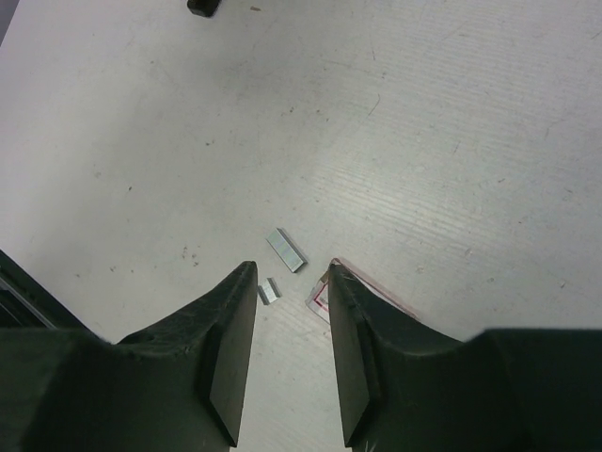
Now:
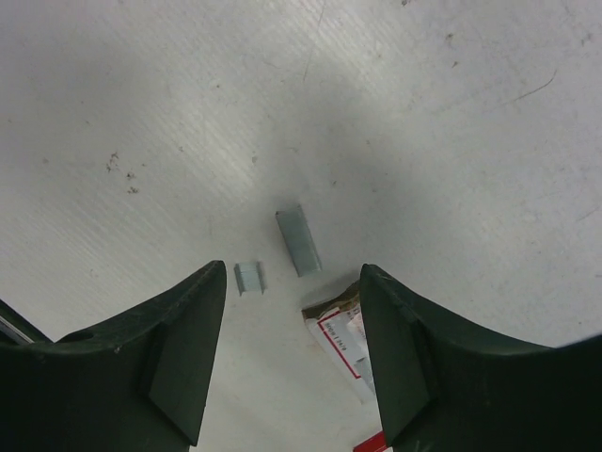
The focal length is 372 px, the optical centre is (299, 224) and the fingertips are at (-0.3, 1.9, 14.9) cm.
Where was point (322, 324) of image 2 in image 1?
[316, 300]
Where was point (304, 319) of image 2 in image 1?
[305, 301]
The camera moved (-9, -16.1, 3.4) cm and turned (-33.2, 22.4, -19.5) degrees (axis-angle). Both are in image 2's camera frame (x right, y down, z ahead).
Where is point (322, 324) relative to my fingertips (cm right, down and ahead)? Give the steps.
In image 1: (316, 300)
Lens distortion: small
Without the rotation = (316, 300) rotated by (33.2, -22.4, 19.5) degrees = (171, 48)
Parallax in y = 48 - 324 = -276 px
Pixels from centre = 48 - 224 = -176 px
Depth = (focal length * move down - pixels from centre * move ahead) / parallax = (372 * (-16.1) - (-176) * 3.4) / (-276) = (-5989.2 - (-598.4)) / (-276) = -5390.8 / (-276) = 19.5 cm
Right of the camera = (x - centre x) * depth / focal length = (322 - 299) * 19.5 / 372 = 1.2 cm
Down from the camera = (y - centre y) * depth / focal length = (324 - 224) * 19.5 / 372 = 5.2 cm
From the fingertips = (right, down, depth) - fingertips = (1.2, 5.2, 19.5) - (-0.3, 1.9, 14.9) = (1.5, 3.3, 4.6) cm
Is that point where the fingertips would close? no
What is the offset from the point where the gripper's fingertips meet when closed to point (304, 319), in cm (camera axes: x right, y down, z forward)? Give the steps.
In image 1: (305, 301)
Lens distortion: small
Without the rotation = (305, 301) rotated by (33.2, -22.4, 19.5) degrees = (158, 44)
Parallax in y = 44 - 319 = -275 px
Pixels from centre = 44 - 224 = -180 px
Depth = (focal length * move down - pixels from centre * move ahead) / parallax = (372 * (-16.1) - (-180) * 3.4) / (-275) = (-5989.2 - (-612)) / (-275) = -5377.2 / (-275) = 19.6 cm
Right of the camera = (x - centre x) * depth / focal length = (304 - 299) * 19.6 / 372 = 0.3 cm
Down from the camera = (y - centre y) * depth / focal length = (319 - 224) * 19.6 / 372 = 5.0 cm
From the fingertips = (right, down, depth) - fingertips = (0.3, 5.0, 19.6) - (-0.3, 1.9, 14.9) = (0.6, 3.1, 4.7) cm
Is that point where the fingertips would close? no
